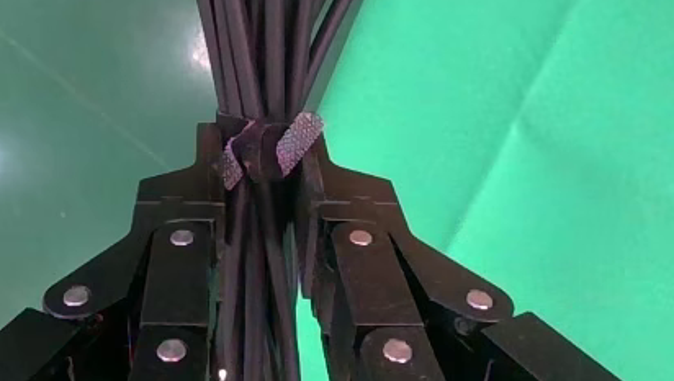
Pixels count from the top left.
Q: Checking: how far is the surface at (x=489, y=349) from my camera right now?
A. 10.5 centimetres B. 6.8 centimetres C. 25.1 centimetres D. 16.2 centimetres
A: A
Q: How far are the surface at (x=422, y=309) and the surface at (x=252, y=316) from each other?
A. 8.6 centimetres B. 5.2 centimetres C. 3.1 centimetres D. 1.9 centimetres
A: B
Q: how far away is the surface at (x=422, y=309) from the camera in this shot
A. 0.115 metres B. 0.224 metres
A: A
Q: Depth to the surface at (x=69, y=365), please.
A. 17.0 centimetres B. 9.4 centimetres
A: B
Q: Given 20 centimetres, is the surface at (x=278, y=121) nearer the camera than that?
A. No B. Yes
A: B
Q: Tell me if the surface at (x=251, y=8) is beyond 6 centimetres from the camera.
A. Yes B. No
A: A
